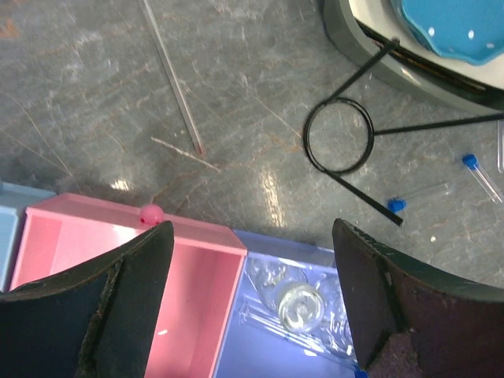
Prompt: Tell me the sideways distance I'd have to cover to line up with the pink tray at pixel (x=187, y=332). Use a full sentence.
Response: The sideways correction needed to align the end effector with the pink tray is 6.7 centimetres left.

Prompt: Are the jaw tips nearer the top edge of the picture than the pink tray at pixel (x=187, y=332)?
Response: Yes.

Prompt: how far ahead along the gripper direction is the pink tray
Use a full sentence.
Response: The approach depth from the fingertips to the pink tray is about 0.5 centimetres.

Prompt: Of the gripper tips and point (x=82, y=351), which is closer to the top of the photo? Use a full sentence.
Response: The gripper tips are nearer the top of the photo than point (x=82, y=351).

